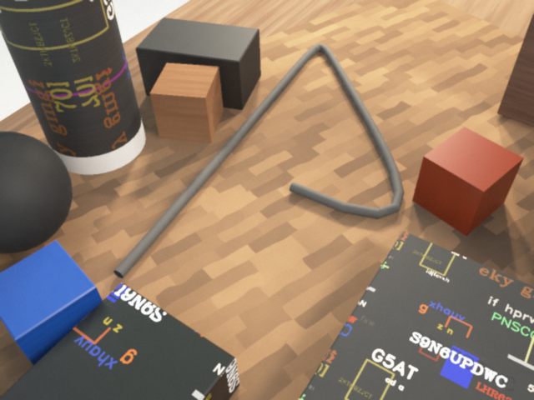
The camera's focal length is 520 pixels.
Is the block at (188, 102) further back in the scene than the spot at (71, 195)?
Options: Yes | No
Yes
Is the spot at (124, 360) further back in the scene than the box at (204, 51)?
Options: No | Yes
No
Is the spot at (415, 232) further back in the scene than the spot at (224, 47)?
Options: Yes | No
No
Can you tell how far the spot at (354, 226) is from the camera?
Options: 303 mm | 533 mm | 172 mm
303 mm
